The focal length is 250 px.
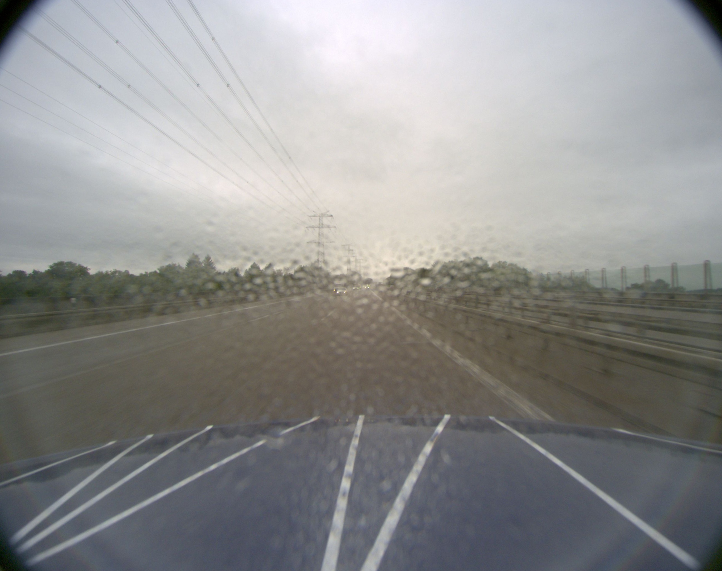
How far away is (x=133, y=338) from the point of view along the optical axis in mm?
9381

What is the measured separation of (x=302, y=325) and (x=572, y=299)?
32778mm

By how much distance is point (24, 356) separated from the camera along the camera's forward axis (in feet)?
23.3

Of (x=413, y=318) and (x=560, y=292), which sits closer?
(x=413, y=318)

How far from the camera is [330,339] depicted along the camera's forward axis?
8024 mm

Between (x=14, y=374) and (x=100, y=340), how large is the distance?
4073mm

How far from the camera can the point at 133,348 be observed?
25.3 ft

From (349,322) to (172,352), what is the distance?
6710 mm

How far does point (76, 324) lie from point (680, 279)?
134 feet

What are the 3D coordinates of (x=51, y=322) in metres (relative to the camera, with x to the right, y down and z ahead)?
(-15.29, 1.71, 12.47)

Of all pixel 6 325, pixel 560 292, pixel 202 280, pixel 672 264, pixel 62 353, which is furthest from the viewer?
pixel 202 280

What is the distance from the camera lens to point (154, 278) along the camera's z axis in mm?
52660

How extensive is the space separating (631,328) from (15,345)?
59.0ft

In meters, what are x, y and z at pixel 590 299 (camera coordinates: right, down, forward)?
(25.43, 1.23, 28.29)

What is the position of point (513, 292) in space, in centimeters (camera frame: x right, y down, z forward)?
(2438, 67, 4088)

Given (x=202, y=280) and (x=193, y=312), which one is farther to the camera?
(x=202, y=280)

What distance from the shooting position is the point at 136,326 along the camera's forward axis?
12701 mm

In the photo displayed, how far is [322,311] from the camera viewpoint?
17808 millimetres

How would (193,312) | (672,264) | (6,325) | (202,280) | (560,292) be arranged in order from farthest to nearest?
1. (202,280)
2. (560,292)
3. (672,264)
4. (193,312)
5. (6,325)

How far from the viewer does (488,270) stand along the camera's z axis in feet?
231

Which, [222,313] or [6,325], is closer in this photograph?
[6,325]

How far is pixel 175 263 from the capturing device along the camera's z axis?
229ft

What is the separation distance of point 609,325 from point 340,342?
677 centimetres
